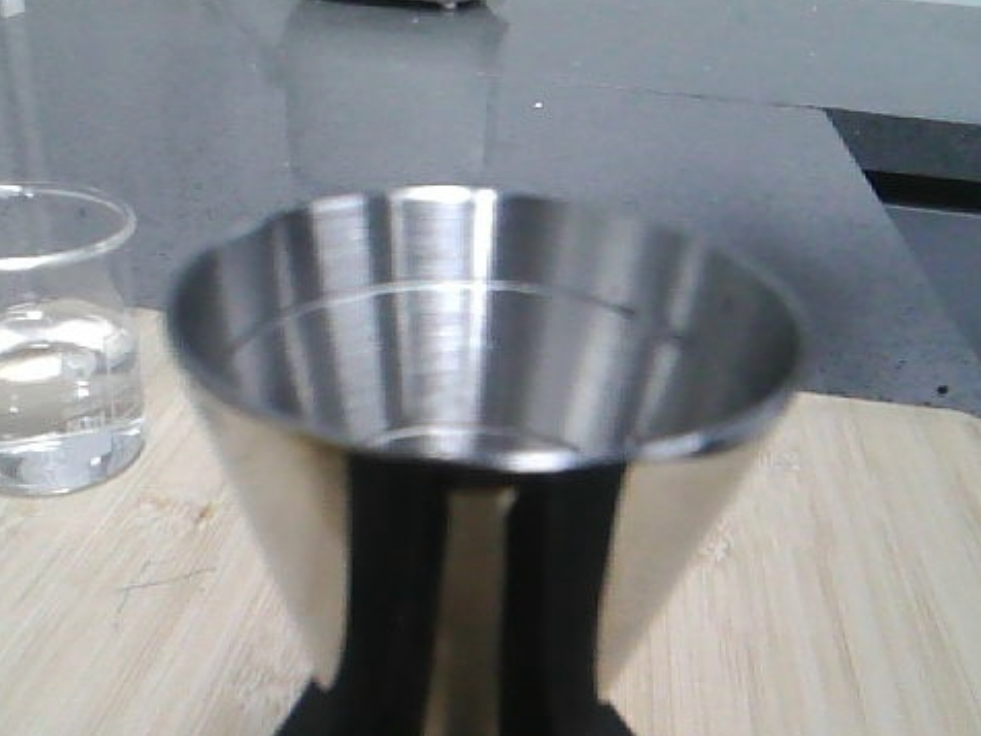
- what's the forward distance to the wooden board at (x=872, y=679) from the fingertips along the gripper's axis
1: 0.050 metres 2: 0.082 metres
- 2
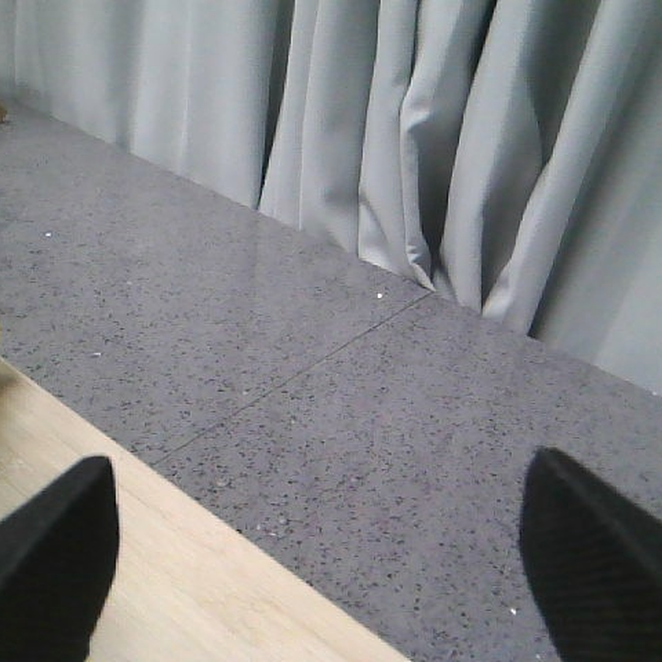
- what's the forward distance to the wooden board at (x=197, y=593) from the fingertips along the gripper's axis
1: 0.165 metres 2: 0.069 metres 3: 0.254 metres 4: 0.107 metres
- 4
